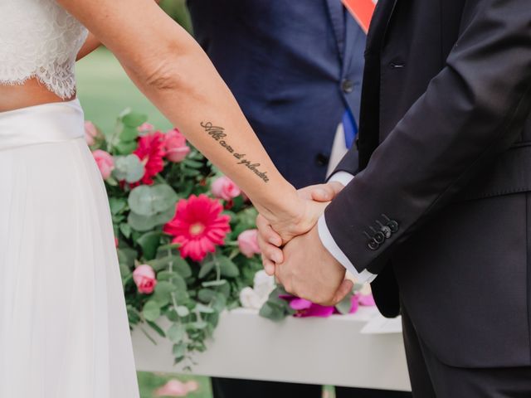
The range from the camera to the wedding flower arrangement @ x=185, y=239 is 7.4 ft.
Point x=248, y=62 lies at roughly 7.2 ft from the camera.
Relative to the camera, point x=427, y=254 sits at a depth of 5.3 ft.
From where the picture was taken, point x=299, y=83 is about 7.1 ft away.
